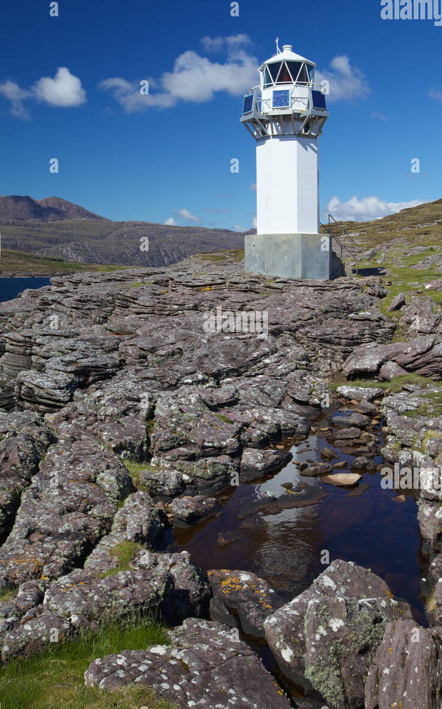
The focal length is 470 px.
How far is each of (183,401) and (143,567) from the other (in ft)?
40.7

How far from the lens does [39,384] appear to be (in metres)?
26.4

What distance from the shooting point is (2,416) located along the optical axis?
2021cm

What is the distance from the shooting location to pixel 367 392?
29.3 m

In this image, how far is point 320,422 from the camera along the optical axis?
26.8 meters

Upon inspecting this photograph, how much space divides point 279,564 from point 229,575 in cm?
188

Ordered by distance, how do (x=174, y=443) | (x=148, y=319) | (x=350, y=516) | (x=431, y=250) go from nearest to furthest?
1. (x=350, y=516)
2. (x=174, y=443)
3. (x=148, y=319)
4. (x=431, y=250)

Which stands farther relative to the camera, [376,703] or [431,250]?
[431,250]

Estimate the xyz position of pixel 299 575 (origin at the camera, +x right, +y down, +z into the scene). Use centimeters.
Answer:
(238, 666, 1427)

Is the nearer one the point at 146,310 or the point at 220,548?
the point at 220,548

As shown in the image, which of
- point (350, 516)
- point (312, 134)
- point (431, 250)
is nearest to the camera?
point (350, 516)

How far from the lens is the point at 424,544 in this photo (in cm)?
1503

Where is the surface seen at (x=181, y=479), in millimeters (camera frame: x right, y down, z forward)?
(-1666, 5334, 20213)

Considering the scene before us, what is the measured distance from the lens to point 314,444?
2429 cm

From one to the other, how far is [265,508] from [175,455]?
16.7ft

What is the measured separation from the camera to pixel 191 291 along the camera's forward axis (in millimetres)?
43559

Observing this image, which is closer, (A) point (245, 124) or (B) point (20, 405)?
(B) point (20, 405)

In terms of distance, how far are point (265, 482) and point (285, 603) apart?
26.5 ft

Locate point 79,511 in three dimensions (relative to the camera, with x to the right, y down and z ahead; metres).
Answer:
(-4.52, 5.00, 15.28)

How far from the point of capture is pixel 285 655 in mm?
10450

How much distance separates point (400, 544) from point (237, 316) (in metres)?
24.8

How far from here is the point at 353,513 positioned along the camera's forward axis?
58.1ft

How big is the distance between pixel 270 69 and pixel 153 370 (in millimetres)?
37102
